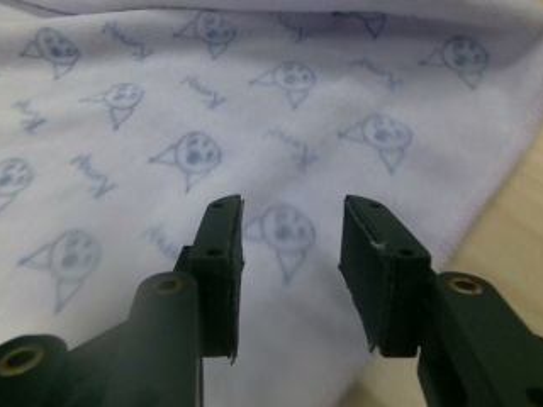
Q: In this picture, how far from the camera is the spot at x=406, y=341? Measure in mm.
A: 77 mm
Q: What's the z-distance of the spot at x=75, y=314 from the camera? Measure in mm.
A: 115 mm
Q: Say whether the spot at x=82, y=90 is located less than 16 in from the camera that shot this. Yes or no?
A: yes
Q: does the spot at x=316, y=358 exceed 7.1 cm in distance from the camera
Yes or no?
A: yes
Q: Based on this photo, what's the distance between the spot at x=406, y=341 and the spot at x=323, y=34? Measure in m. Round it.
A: 0.16 m
